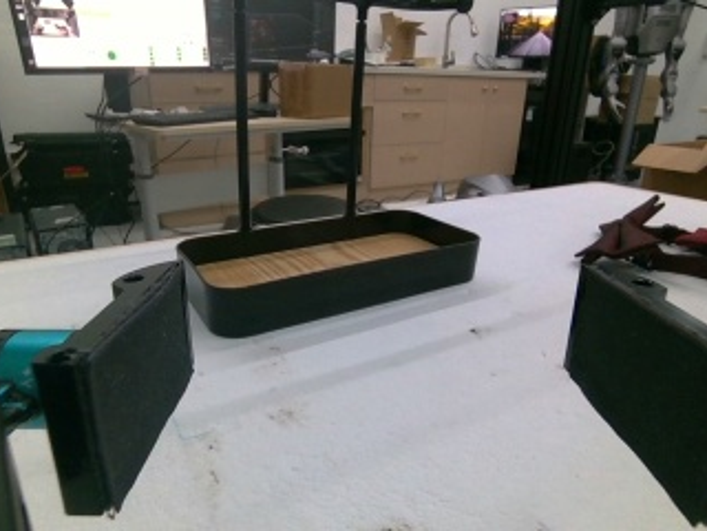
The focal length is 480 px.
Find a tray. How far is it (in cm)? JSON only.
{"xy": [288, 282], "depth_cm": 26.6}
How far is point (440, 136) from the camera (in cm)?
320.8
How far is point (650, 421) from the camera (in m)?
0.073
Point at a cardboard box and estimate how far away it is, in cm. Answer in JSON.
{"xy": [312, 82], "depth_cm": 161.9}
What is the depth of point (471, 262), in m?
0.338
